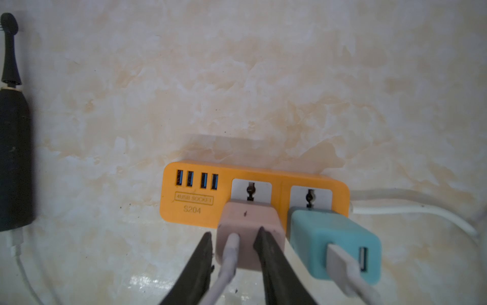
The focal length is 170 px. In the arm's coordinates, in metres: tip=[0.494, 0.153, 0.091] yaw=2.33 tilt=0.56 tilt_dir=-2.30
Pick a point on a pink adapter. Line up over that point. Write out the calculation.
Pink adapter: at (248, 216)
Spot straight below the gripper: (238, 243)
Gap right in the picture ≈ 0.005 m
Gap up in the picture ≈ 0.010 m
Picture right, in the arm's axes = (cos(yaw), sin(yaw)) = (cos(2.33), sin(2.33)) = (-0.688, 0.725)
Picture up, in the arm's axes = (-sin(yaw), cos(yaw)) = (-0.725, -0.688)
Move = gap right * picture right + gap up * picture up = 0.005 * (-0.688, 0.725) + 0.010 * (-0.725, -0.688) = (-0.011, -0.003) m
New position = tip + move = (0.494, 0.153) + (-0.011, -0.003) = (0.483, 0.150) m
Length of the move = sqrt((-0.011)^2 + (-0.003)^2) = 0.011 m
Lined up to begin with (within 0.02 m)? 0.011 < 0.02, so yes
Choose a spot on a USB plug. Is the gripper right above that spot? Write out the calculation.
USB plug: at (231, 244)
Spot straight below the gripper: (238, 243)
Gap right in the picture ≈ -0.003 m
Gap up in the picture ≈ 0.003 m
Picture right, in the arm's axes = (cos(yaw), sin(yaw)) = (cos(2.33), sin(2.33)) = (-0.688, 0.725)
Picture up, in the arm's axes = (-sin(yaw), cos(yaw)) = (-0.725, -0.688)
Move = gap right * picture right + gap up * picture up = -0.003 * (-0.688, 0.725) + 0.003 * (-0.725, -0.688) = (0.000, -0.004) m
New position = tip + move = (0.494, 0.153) + (0.000, -0.004) = (0.494, 0.149) m
Length of the move = sqrt(0.000^2 + (-0.004)^2) = 0.004 m
Lined up (within 0.02 m)? 0.004 < 0.02, so yes
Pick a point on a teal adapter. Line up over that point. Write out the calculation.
Teal adapter: at (334, 237)
Spot straight below the gripper: (238, 243)
Gap right in the picture ≈ 0.057 m
Gap up in the picture ≈ 0.001 m
Picture right, in the arm's axes = (cos(yaw), sin(yaw)) = (cos(2.33), sin(2.33)) = (-0.688, 0.725)
Picture up, in the arm's axes = (-sin(yaw), cos(yaw)) = (-0.725, -0.688)
Move = gap right * picture right + gap up * picture up = 0.057 * (-0.688, 0.725) + 0.001 * (-0.725, -0.688) = (-0.040, 0.041) m
New position = tip + move = (0.494, 0.153) + (-0.040, 0.041) = (0.454, 0.194) m
Length of the move = sqrt((-0.040)^2 + 0.041^2) = 0.057 m
Lined up to begin with (within 0.02 m)? 0.057 >= 0.02, so no
